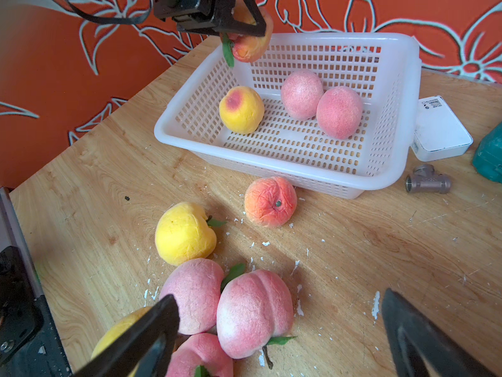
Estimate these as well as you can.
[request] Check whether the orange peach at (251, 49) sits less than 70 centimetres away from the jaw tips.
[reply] yes
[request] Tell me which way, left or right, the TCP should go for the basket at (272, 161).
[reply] Left!
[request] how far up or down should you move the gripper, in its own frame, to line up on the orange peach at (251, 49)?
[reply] It's 11.4 centimetres up in the gripper's frame.
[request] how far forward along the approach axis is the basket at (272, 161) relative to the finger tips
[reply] About 16.8 centimetres, forward only.
